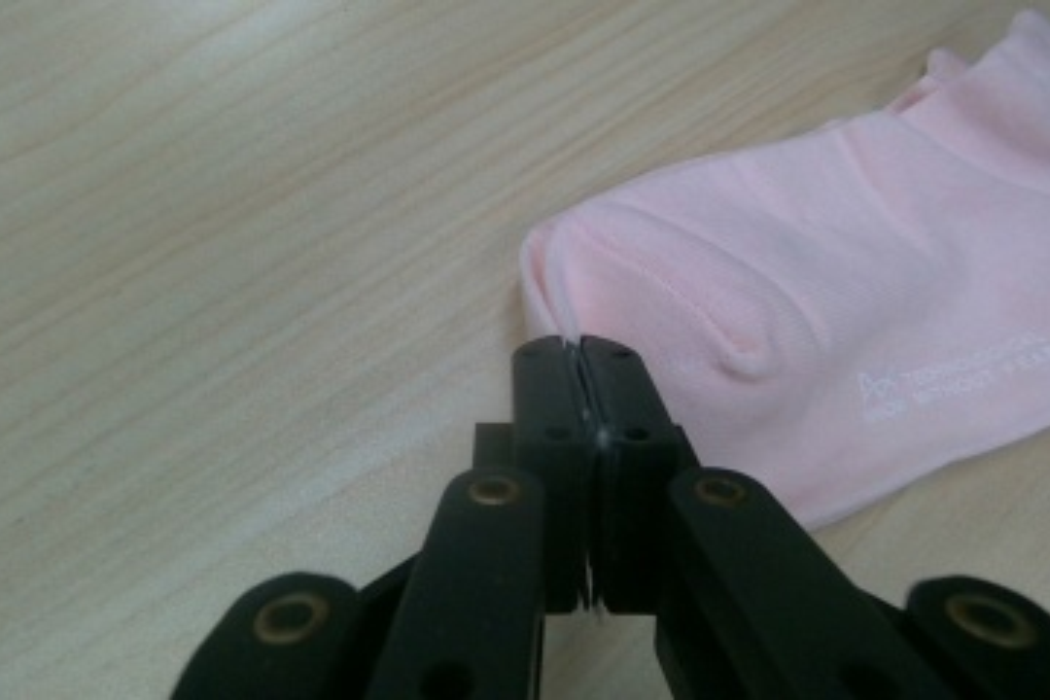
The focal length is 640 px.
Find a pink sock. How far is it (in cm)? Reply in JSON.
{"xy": [856, 278], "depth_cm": 12.2}
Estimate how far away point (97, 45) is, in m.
0.144
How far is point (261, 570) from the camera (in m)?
0.112
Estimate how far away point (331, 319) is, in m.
0.129
